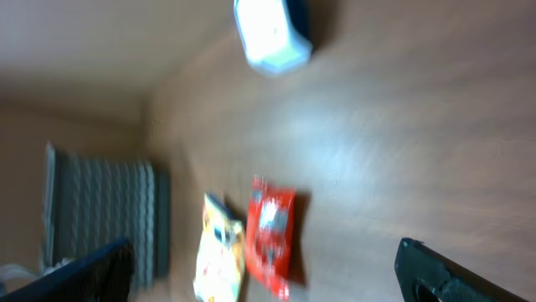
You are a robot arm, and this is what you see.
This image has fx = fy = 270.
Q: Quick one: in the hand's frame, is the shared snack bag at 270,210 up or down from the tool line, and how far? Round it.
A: Down: 7in.
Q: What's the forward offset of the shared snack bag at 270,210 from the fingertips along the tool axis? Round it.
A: Around 10in.
